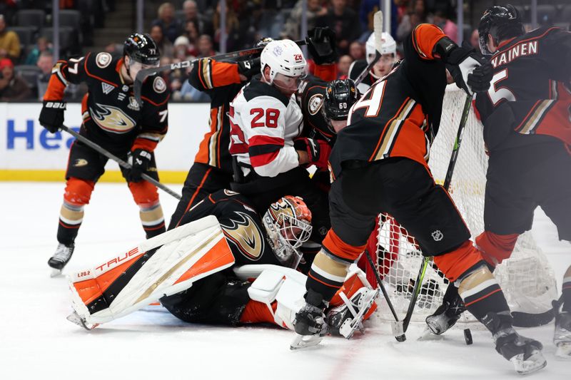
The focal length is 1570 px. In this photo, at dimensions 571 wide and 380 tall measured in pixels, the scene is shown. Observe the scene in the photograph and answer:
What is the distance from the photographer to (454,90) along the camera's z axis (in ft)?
19.6

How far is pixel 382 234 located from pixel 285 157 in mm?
527

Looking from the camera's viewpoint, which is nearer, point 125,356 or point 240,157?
point 125,356

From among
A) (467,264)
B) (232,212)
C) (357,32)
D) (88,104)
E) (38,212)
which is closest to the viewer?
(467,264)

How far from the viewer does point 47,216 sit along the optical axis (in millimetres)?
11055

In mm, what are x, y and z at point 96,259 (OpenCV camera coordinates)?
(-994, 368, 8242)

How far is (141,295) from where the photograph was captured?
209 inches

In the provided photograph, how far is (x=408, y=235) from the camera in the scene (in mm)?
5895

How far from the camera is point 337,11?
1532cm

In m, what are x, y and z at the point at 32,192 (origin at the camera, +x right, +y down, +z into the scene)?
(-2.17, 0.02, 13.41)

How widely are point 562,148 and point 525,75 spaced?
0.92 ft

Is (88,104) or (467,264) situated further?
(88,104)

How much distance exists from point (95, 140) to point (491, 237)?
10.9 ft

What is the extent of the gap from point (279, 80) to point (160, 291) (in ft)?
3.28

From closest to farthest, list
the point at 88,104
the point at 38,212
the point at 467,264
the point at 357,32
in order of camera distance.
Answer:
the point at 467,264 < the point at 88,104 < the point at 38,212 < the point at 357,32

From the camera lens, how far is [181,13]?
54.7 ft

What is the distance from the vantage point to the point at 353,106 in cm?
486

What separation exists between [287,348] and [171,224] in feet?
5.06

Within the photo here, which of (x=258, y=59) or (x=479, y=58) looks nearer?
(x=479, y=58)

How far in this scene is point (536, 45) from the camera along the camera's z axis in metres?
5.00

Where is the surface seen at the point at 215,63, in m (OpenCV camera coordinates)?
(-0.30, -0.54, 6.70)

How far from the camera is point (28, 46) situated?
16937mm

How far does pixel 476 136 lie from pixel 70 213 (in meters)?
2.42
